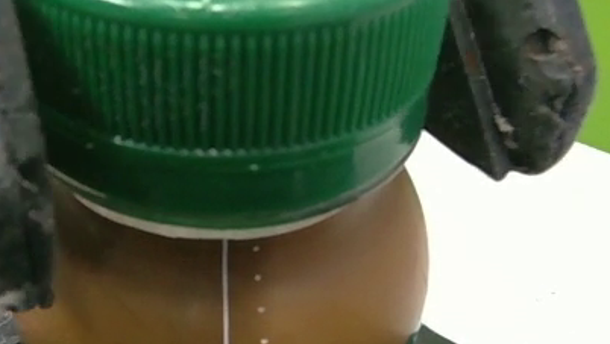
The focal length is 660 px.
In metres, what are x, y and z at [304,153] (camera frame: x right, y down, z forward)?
(0.000, -0.001, 0.053)

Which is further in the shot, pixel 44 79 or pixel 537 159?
pixel 537 159

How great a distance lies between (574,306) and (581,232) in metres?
0.069

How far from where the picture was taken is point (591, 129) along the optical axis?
1.891 feet

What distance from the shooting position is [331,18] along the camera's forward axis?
4.7 cm

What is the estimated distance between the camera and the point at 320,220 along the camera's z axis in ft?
0.213

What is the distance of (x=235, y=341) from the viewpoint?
6.4 centimetres

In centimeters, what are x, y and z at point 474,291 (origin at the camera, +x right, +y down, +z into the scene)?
(12.6, 9.1, 50.9)

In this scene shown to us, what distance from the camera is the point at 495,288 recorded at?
50.9 centimetres

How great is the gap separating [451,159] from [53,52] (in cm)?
57.6

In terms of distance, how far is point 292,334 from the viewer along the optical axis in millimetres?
66

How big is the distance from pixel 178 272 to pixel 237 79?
23mm

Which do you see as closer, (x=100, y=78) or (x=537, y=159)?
(x=100, y=78)

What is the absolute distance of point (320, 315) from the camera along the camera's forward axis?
0.067 m

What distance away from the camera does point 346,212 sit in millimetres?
67

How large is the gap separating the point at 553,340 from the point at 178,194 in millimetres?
473

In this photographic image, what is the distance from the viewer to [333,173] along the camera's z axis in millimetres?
55

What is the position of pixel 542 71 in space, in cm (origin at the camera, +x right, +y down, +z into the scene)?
(2.2, -0.9, 6.5)

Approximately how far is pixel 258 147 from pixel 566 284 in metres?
0.499

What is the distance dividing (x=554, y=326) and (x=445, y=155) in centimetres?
18.6
